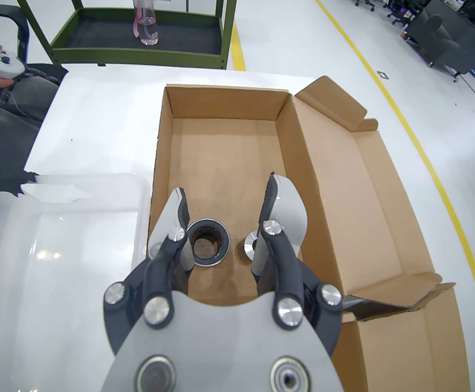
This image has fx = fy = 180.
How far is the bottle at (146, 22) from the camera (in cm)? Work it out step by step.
True size ≈ 7.4 cm
Opposite edges: (137, 23), (156, 21)
Size in pixels = sqrt((156 - 137)^2 + (23 - 21)^2) = 19 px
Depth = focal length * true size / size in pixels = 180 * 7.4 / 19 = 70.1 cm
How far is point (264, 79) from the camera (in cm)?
41.0
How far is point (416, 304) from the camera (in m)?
0.164
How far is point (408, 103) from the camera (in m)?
1.553
